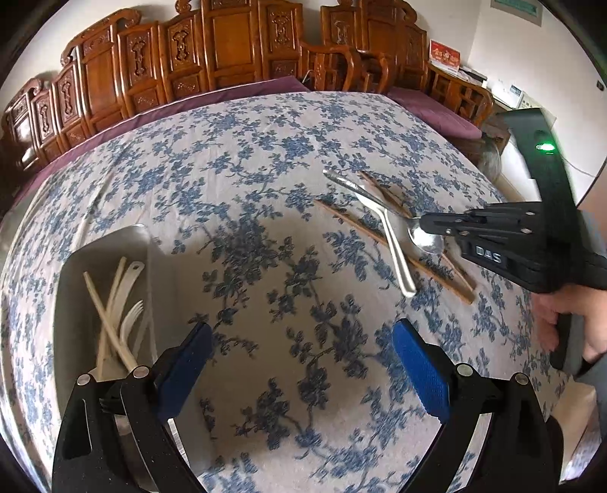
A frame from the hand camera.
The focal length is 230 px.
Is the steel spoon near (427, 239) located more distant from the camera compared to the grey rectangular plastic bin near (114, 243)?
Yes
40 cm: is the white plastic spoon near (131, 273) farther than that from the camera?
No
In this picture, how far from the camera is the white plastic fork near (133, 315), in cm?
15.2 cm
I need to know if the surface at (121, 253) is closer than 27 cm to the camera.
Yes
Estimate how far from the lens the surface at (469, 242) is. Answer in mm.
127 mm
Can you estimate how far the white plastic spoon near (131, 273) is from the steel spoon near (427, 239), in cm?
29.9 cm
